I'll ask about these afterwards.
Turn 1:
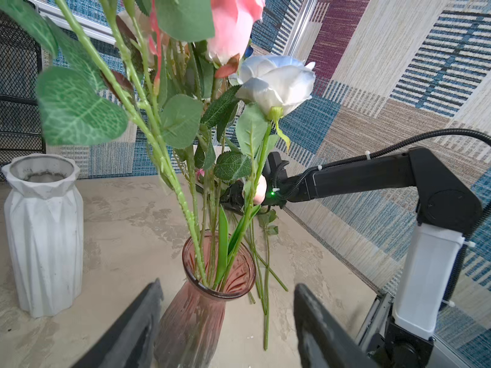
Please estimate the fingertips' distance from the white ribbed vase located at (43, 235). The distance from the fingertips to the white ribbed vase located at (43, 235) is 0.280m.
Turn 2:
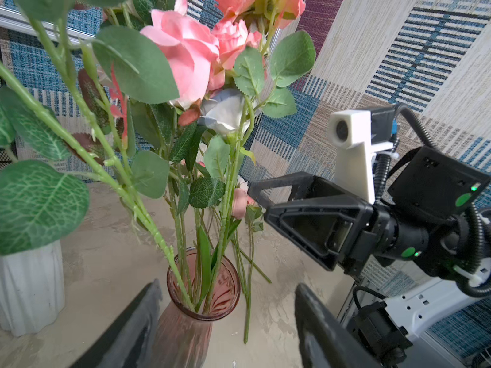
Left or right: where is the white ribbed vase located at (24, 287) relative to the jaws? In this image, the white ribbed vase located at (24, 287) sits on the gripper's left.
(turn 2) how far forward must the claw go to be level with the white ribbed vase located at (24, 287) Along the tool axis, the white ribbed vase located at (24, 287) sits beyond the tool tip by 0.130m.
